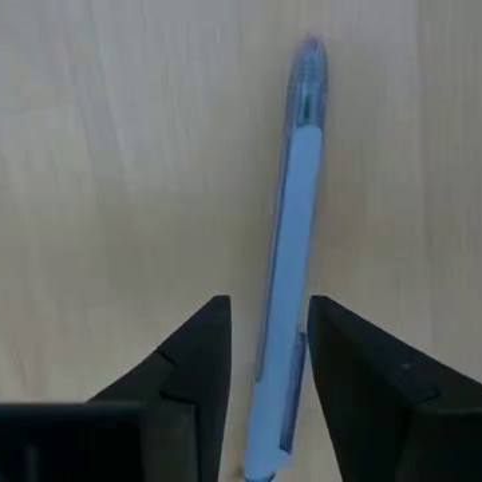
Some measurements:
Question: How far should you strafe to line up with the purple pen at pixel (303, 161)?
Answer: 1 cm to the right.

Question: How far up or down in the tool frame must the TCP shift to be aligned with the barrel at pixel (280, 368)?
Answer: 3 cm down.

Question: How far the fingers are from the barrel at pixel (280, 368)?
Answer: 4 cm.

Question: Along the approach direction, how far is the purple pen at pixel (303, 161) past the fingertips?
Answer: 3 cm.

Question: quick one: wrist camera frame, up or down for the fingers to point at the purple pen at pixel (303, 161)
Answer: Up.

